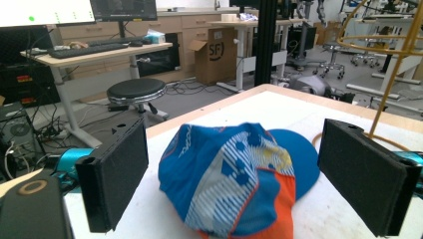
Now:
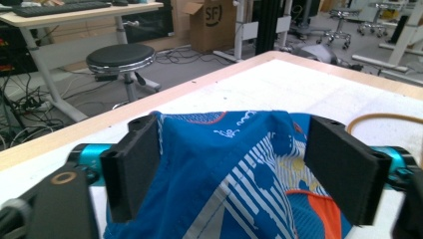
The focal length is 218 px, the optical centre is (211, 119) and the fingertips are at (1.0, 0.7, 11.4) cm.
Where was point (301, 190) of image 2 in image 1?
[270, 169]
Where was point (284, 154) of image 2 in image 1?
[257, 145]
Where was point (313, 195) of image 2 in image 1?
[278, 173]
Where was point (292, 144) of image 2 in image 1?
[261, 140]
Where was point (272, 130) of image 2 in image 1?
[249, 131]
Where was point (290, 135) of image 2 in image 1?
[259, 134]
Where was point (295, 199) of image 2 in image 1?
[265, 173]
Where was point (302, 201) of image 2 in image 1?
[270, 174]
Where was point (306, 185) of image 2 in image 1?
[273, 167]
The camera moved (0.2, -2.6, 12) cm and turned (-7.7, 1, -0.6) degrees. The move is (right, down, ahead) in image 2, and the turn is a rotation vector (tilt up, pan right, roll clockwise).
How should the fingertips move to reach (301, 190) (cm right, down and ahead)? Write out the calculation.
Same point in image 1: (270, 169)
Lens distortion: small
Corrected for the turn = (270, 169) rotated by (7.7, -1, 0.6) degrees = (264, 139)
Parallax in y = 139 - 190 = -51 px
Pixels from centre = 139 - 119 = 20 px
Depth = (focal length · move down - pixels from centre · move ahead) / parallax = (218 · (-2.6) - 20 · 12) / (-51) = (-566.8 - 240) / (-51) = -806.8 / (-51) = 15.8 cm
Right of the camera = (x - centre x) · depth / focal length = (301 - 211) · 15.8 / 218 = 6.5 cm
Down from the camera = (y - centre y) · depth / focal length = (190 - 119) · 15.8 / 218 = 5.1 cm
From the fingertips = (right, down, depth) - fingertips = (6.5, 5.1, 15.8) - (1.0, 0.7, 11.4) = (5.5, 4.4, 4.4) cm
If I closed now, would that point be between the fingertips? no
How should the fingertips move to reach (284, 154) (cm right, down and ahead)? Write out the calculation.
Same point in image 1: (257, 145)
Lens distortion: small
Corrected for the turn = (257, 145) rotated by (7.7, -1, 0.6) degrees = (253, 116)
Parallax in y = 116 - 154 = -38 px
Pixels from centre = 116 - 119 = -3 px
Depth = (focal length · move down - pixels from centre · move ahead) / parallax = (218 · (-2.6) - (-3) · 12) / (-38) = (-566.8 - (-36)) / (-38) = -530.8 / (-38) = 14.0 cm
Right of the camera = (x - centre x) · depth / focal length = (284 - 211) · 14.0 / 218 = 4.7 cm
Down from the camera = (y - centre y) · depth / focal length = (154 - 119) · 14.0 / 218 = 2.2 cm
From the fingertips = (right, down, depth) - fingertips = (4.7, 2.2, 14.0) - (1.0, 0.7, 11.4) = (3.7, 1.5, 2.6) cm
If I closed now, would that point be between the fingertips? no
